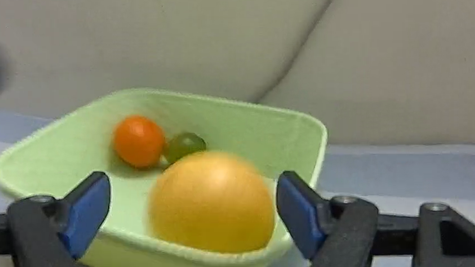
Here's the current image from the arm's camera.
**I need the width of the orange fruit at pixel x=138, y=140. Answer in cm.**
In reality, the orange fruit at pixel x=138, y=140 is 4.1 cm wide.

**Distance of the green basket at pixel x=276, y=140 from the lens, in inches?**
The green basket at pixel x=276, y=140 has a depth from the camera of 12.4 in.

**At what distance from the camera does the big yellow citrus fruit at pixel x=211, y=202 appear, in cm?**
The distance between the lens and the big yellow citrus fruit at pixel x=211, y=202 is 19.6 cm.

